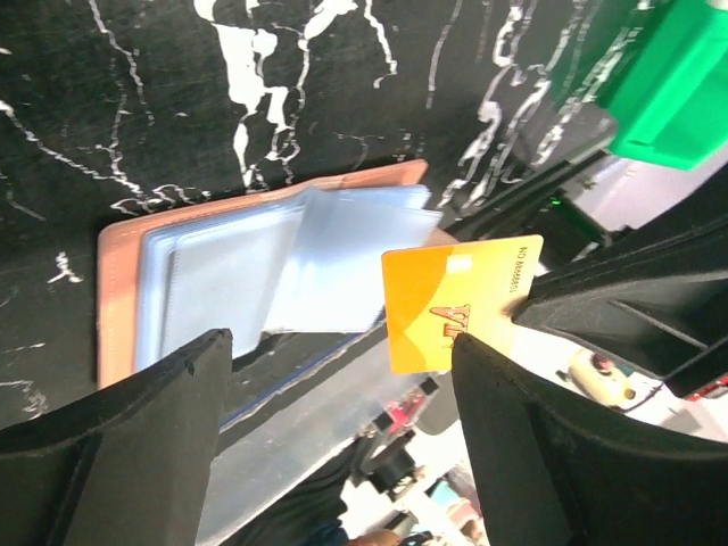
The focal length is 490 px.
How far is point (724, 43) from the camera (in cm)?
30.0
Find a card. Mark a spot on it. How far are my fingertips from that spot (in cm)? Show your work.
Where the fingertips would meet: at (338, 336), depth ~ 14.9 cm
Card: at (456, 284), depth ~ 17.7 cm
Ahead = object depth - fingertip depth = 17.7 - 14.9 = 2.8 cm
Right of the fingertips ~ 4.2 cm
Down from the fingertips ~ -1.5 cm
Distance = sqrt(ahead**2 + right**2 + down**2) = sqrt(2.8**2 + 4.2**2 + (-1.5)**2) = 5.3 cm
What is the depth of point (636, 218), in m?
0.72
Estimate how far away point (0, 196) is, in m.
0.12
